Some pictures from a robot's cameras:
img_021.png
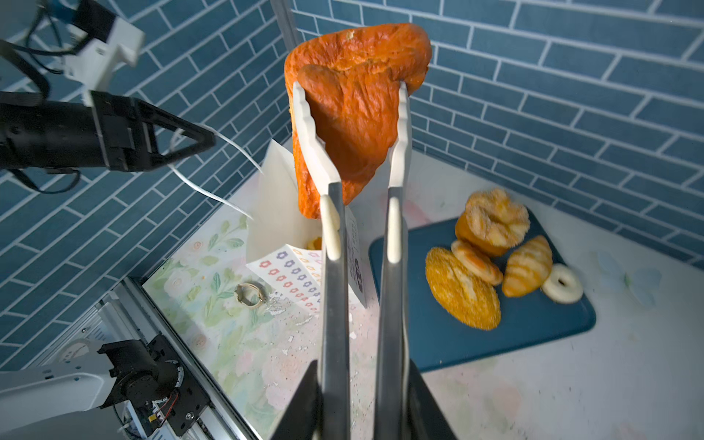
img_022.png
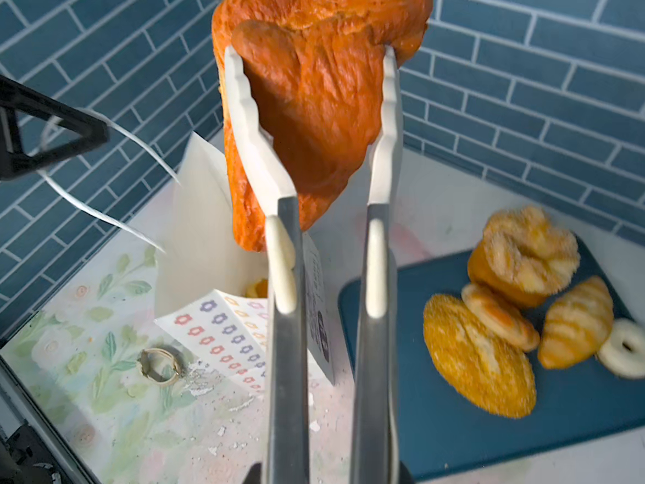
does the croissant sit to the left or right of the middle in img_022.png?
right
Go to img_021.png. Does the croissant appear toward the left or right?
right
